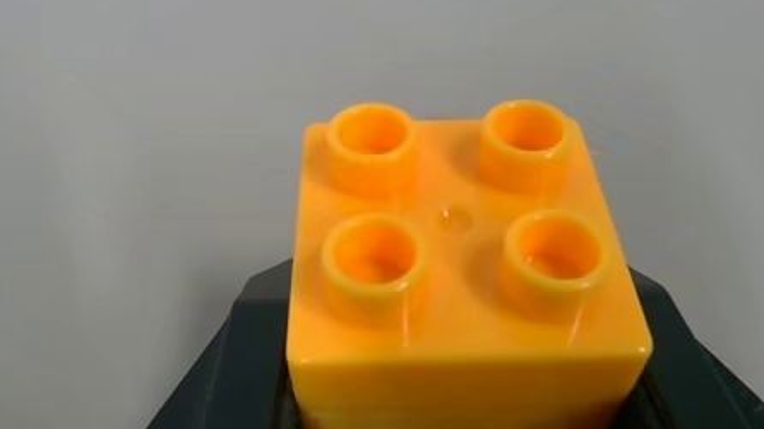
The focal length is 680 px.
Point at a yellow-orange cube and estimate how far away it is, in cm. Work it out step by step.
Pixel: (470, 340)
Opposite edges: (290, 312), (638, 303)
Size in pixels = √((638 − 290)² + (312 − 303)²) = 348 px
Actual size ≈ 3.3 cm
Depth = focal length × actual size / size in pixels = 680 × 3.3 / 348 = 6.4 cm
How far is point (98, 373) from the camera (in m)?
0.10
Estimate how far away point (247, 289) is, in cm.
8.0
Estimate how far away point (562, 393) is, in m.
0.07
